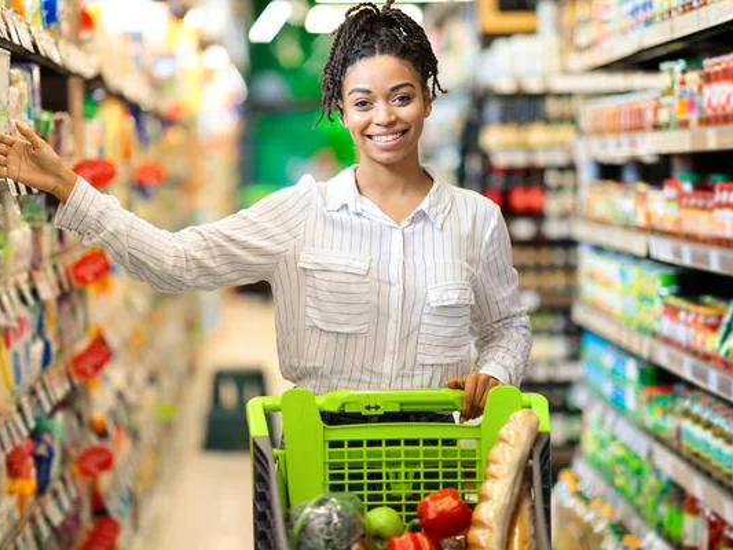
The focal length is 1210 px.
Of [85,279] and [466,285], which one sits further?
[85,279]

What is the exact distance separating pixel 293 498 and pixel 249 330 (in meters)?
12.8

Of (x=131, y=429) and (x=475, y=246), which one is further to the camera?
(x=131, y=429)

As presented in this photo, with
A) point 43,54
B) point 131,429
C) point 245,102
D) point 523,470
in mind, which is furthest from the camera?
point 245,102

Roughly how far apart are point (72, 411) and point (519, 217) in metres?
3.91

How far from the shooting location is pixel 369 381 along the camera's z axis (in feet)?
8.96

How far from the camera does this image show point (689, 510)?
4304mm

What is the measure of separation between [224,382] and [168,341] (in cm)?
75

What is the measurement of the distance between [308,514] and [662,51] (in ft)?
10.3

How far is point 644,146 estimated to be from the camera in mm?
4690

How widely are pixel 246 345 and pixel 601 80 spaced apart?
22.7 ft

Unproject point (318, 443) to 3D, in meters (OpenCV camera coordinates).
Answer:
(-0.09, 0.33, 2.39)

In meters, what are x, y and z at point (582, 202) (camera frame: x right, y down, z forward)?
(1.06, -0.35, 5.97)

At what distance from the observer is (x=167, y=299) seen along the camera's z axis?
8.35 meters

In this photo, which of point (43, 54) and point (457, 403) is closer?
point (457, 403)

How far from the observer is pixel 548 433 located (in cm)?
228

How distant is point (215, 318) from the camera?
14.0m

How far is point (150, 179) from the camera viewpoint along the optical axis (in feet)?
19.4

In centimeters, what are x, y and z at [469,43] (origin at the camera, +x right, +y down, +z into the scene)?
(76, -171, 899)

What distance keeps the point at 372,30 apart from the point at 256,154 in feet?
77.3

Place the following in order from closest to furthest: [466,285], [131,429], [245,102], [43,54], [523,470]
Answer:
1. [523,470]
2. [466,285]
3. [43,54]
4. [131,429]
5. [245,102]

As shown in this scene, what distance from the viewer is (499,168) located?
7731 millimetres

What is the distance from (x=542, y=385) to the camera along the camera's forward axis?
7.74m
